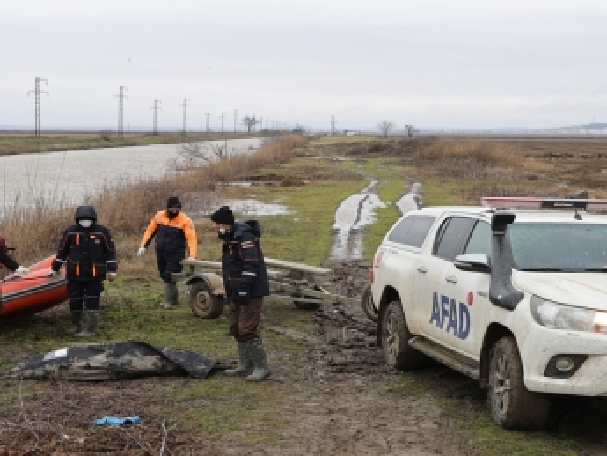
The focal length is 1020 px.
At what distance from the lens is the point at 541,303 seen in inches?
293

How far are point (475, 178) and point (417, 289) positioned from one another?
124 ft

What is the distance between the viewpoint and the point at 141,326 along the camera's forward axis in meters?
12.7

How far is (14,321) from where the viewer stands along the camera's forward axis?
43.2 ft

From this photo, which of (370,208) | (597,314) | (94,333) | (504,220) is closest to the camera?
(597,314)

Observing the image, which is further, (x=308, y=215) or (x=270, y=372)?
(x=308, y=215)

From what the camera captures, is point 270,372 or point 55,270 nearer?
point 270,372

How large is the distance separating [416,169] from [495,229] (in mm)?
48955

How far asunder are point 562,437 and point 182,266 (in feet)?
23.7

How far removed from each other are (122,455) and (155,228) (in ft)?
21.9

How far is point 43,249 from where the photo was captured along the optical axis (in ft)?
66.8

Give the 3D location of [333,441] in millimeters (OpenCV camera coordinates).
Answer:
(224, 1598, 7621)

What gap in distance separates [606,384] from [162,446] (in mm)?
3137

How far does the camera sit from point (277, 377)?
9893mm

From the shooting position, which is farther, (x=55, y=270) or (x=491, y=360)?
(x=55, y=270)

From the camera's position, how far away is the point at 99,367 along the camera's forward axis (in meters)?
9.89

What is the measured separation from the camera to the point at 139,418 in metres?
8.28

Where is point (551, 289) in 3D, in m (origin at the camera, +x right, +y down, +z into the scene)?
(1.84, 0.46, 7.57)

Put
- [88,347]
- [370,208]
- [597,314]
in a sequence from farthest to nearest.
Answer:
[370,208] > [88,347] > [597,314]

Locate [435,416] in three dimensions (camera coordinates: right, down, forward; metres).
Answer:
(1.08, 1.54, 8.34)

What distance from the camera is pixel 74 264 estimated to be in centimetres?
1184

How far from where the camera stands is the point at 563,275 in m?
7.99

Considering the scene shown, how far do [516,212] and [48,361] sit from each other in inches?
188
